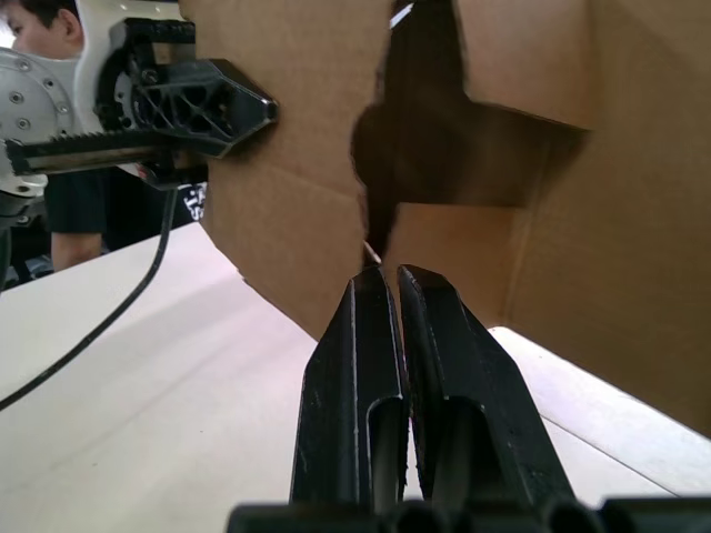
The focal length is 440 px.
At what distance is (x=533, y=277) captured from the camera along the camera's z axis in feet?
0.420

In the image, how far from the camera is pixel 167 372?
13.25 inches

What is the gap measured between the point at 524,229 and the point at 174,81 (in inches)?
4.91

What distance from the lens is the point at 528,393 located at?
0.064 metres

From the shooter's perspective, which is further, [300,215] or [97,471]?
[97,471]

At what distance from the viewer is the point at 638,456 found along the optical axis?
27.3 cm

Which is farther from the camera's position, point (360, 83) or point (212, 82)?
point (212, 82)

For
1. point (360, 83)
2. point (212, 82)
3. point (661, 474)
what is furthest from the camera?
point (661, 474)

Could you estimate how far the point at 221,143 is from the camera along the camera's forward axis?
142mm

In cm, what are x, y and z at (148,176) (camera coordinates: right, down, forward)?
(-8.2, -3.5, 17.3)

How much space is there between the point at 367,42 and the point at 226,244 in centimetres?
10.2

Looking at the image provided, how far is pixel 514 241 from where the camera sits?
5.04 inches

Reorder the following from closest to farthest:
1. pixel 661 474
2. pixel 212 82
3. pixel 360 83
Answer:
pixel 360 83
pixel 212 82
pixel 661 474

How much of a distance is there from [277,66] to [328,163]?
3.6 cm

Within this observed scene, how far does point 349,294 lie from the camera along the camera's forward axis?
8.0 centimetres

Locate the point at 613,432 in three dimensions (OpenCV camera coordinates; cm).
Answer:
(17.5, 11.4, 29.0)

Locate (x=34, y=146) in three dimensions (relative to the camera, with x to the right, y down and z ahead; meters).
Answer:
(-0.111, -0.041, 0.149)

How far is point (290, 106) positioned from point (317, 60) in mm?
18

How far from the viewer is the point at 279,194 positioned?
13.0 cm

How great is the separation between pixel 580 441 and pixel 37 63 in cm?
38.2

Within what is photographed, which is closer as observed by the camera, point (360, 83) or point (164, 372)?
point (360, 83)

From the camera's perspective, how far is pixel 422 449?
67mm

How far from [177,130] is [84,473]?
23.4 centimetres
